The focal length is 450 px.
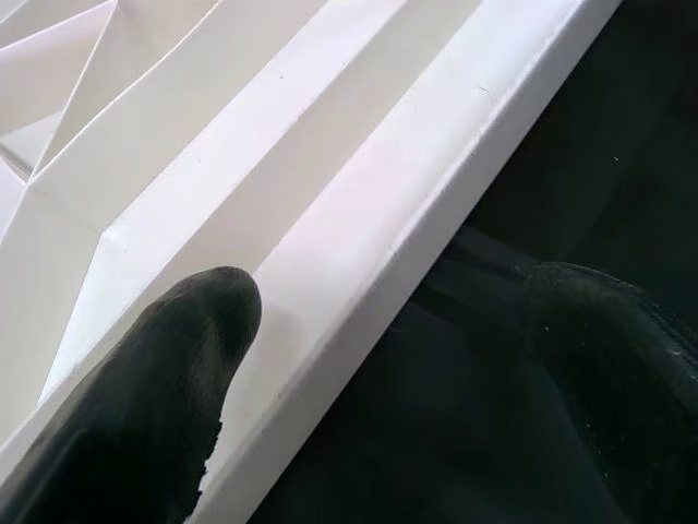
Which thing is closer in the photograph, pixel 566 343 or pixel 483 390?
pixel 566 343

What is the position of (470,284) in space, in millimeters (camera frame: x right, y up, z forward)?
(33, -6, 129)

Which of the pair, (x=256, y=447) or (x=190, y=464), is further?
(x=256, y=447)

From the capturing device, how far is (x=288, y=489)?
4.40 inches

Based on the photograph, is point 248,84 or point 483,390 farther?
point 248,84

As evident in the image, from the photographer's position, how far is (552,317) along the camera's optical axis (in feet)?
0.286

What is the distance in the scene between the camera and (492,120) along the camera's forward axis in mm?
129

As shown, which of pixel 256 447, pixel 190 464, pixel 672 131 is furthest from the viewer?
pixel 672 131

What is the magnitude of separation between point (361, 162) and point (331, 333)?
65 mm

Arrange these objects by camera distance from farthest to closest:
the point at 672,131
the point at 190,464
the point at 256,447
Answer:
the point at 672,131
the point at 256,447
the point at 190,464

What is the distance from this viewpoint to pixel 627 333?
6.9 centimetres

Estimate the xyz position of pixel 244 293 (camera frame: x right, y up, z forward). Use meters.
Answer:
(-0.023, -0.006, 0.092)

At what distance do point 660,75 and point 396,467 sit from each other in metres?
0.151

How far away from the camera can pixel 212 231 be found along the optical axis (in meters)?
0.134

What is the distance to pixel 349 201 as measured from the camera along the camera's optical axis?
0.472 feet

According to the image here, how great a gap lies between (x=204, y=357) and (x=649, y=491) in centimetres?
6.8

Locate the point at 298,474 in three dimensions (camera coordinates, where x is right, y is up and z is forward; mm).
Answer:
(-15, -54, 114)

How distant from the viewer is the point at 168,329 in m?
0.069

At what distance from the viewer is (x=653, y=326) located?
67 millimetres

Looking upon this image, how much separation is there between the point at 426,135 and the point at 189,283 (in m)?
0.091

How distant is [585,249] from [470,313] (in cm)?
3.9

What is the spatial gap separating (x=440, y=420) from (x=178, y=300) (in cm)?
7.3

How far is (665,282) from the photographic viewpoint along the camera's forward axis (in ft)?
0.391
